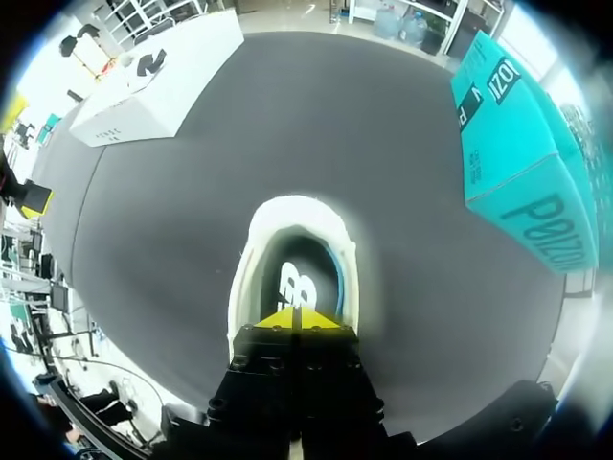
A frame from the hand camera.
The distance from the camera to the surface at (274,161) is 8.6 inches.
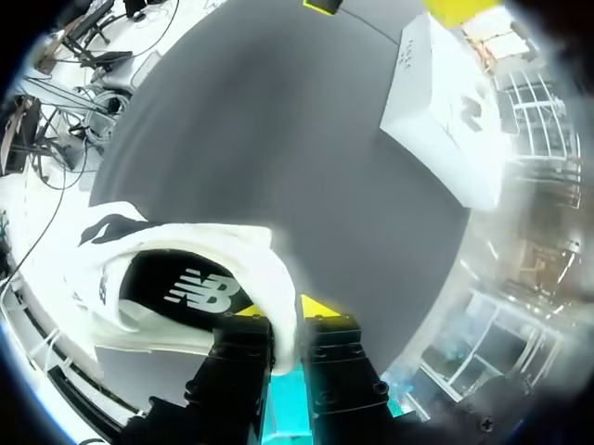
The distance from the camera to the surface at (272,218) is 9.6 inches.
